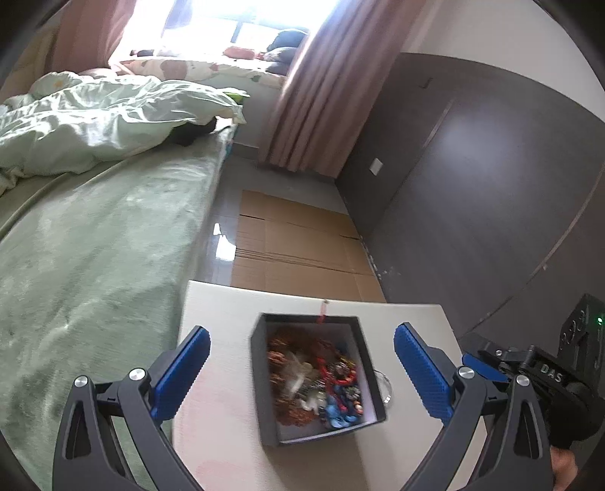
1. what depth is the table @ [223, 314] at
24.7 centimetres
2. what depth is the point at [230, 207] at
111.8 centimetres
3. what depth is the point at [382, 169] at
120.3 centimetres
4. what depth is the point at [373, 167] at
130.0 centimetres
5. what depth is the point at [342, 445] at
18.4 centimetres
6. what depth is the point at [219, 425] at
16.2 centimetres
